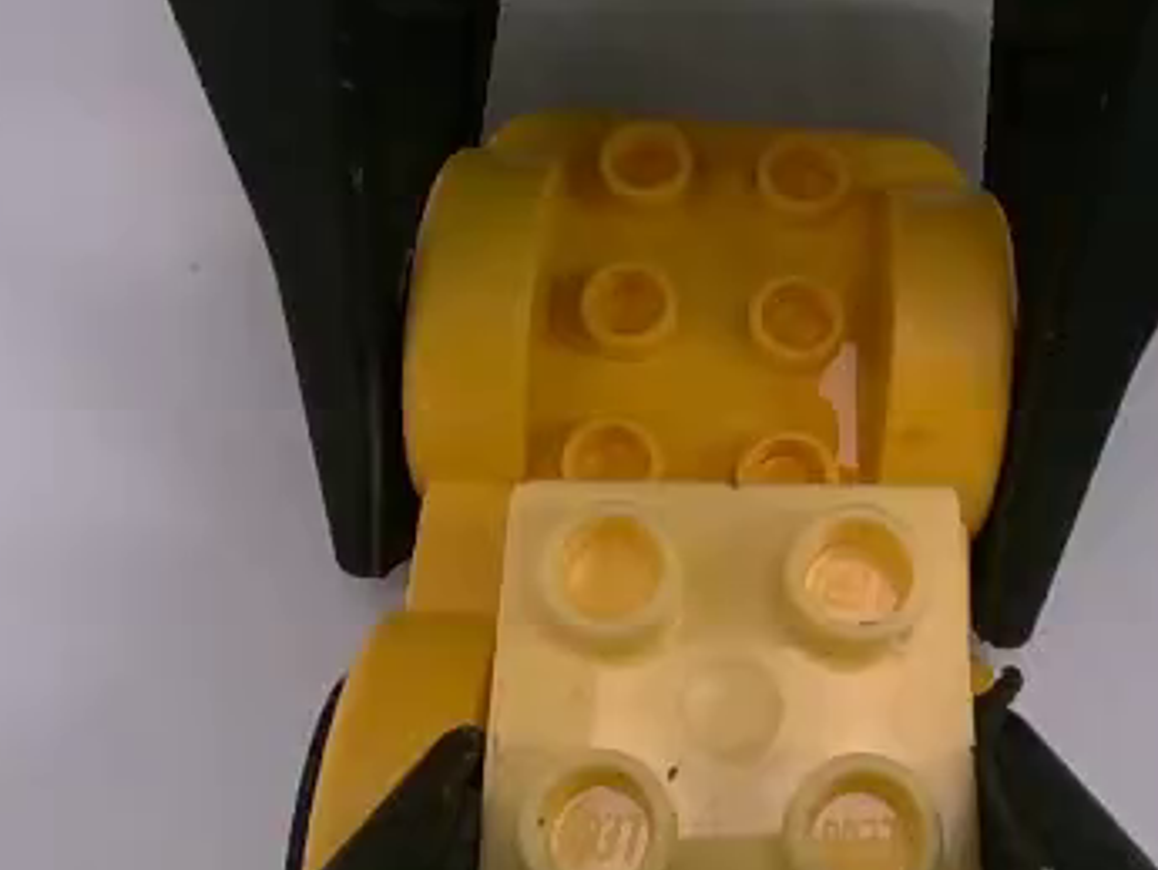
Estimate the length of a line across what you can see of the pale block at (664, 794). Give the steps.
True size ≈ 3.1 cm
Opposite edges: (488, 794), (971, 794)
Size in pixels = 971 − 488 = 483 px
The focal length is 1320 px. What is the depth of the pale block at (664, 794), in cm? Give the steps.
Depth = focal length × true size ÷ size in pixels = 1320 × 3.1 ÷ 483 = 8.5 cm
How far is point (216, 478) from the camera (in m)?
0.143
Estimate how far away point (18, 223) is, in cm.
15.4
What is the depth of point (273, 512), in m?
0.141
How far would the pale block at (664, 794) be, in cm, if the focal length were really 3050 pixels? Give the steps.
Depth = focal length × true size ÷ size in pixels = 3050 × 3.1 ÷ 483 = 19.6 cm
